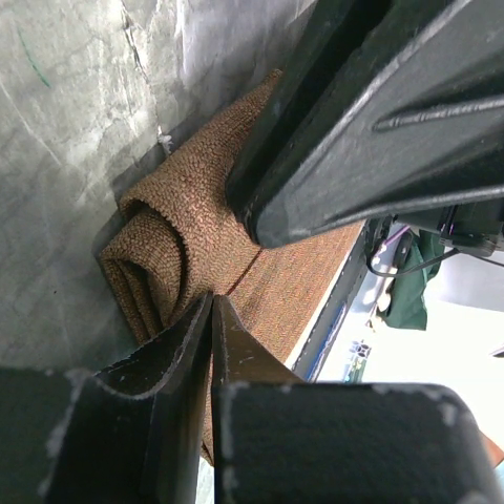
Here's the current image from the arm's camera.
**Question:** How much lateral travel brings the tool tip in line with the napkin located at x=164, y=219? Answer in centimeters.
**Answer:** 0.9 left

